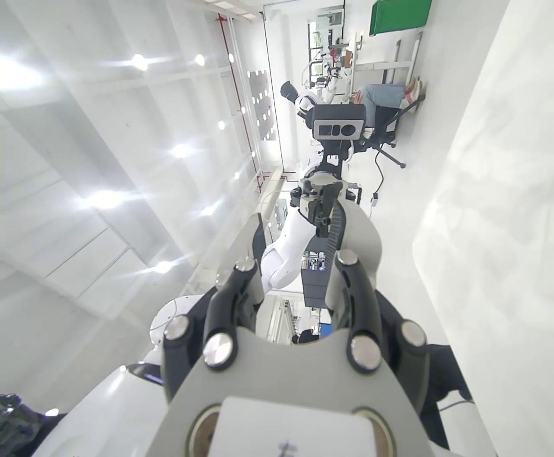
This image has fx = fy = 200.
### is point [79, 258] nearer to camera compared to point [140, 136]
Yep.

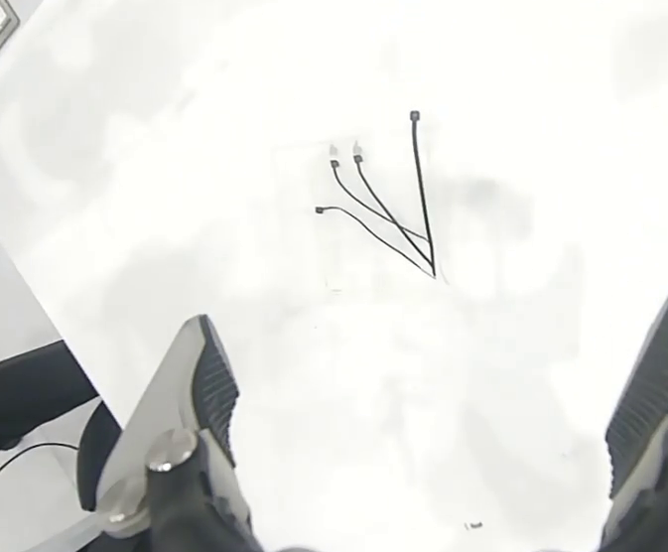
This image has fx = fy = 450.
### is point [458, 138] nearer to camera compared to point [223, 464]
Nope.

